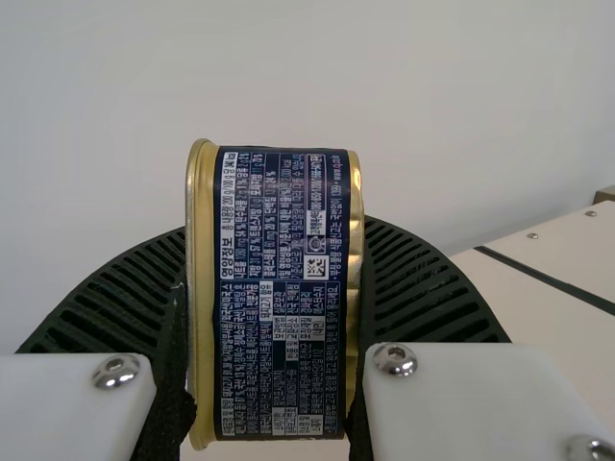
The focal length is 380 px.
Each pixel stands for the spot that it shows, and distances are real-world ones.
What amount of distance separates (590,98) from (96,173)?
63.8 centimetres

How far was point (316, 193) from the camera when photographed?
0.324 feet

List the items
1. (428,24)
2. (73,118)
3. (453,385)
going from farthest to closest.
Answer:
1. (428,24)
2. (73,118)
3. (453,385)

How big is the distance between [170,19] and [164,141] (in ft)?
0.322

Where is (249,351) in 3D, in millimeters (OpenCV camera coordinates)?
(-16, 34, 100)

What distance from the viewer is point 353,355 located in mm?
102

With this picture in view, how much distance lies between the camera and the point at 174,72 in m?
0.313

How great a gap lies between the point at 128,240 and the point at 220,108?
0.155 meters

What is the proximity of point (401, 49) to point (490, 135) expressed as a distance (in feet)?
0.616

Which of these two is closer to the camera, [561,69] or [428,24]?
[428,24]

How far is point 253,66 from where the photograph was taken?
1.105 feet

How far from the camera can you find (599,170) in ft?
2.010

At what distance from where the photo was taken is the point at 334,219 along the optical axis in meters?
0.099

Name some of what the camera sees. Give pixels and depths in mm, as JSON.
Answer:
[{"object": "navy printed label", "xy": [281, 289], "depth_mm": 99}]

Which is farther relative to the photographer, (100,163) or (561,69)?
(561,69)

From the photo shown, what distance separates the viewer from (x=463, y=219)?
0.530m

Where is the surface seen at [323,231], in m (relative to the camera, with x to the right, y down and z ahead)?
(0.004, 0.002, 0.099)

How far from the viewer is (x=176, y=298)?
0.299 feet
